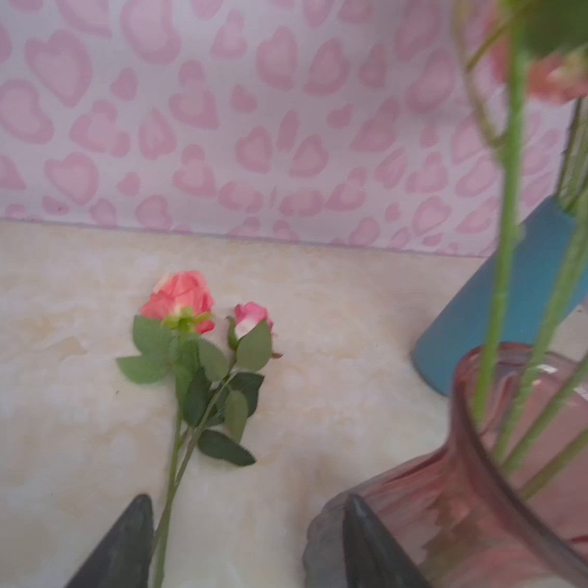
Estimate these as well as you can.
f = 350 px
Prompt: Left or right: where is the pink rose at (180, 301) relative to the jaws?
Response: left

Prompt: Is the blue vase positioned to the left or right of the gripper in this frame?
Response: right

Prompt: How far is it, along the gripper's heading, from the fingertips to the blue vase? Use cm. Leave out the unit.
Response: 28

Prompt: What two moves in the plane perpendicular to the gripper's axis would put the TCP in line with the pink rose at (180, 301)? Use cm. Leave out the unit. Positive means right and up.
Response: (-7, -8)

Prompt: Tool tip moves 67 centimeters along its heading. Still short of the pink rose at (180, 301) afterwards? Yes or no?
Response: No

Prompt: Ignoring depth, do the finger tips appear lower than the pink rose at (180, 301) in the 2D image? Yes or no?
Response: Yes

